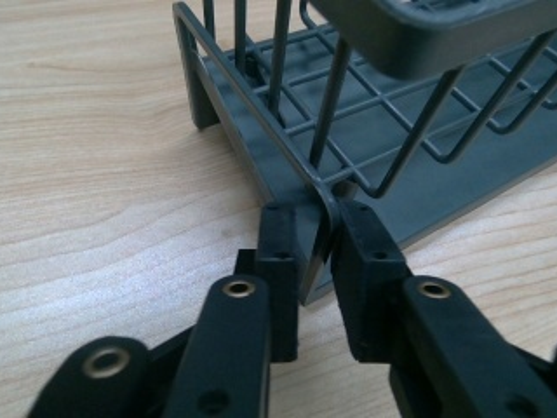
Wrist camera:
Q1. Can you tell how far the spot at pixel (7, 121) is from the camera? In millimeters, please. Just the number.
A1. 163

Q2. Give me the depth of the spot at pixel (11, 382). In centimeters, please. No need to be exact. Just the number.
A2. 11

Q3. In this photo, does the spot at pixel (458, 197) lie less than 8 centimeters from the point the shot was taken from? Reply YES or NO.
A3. NO.

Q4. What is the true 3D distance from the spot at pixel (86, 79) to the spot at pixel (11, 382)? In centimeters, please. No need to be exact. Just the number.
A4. 13

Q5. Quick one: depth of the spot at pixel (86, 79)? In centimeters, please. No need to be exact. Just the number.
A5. 18

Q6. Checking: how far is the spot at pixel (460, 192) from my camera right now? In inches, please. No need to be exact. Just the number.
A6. 6

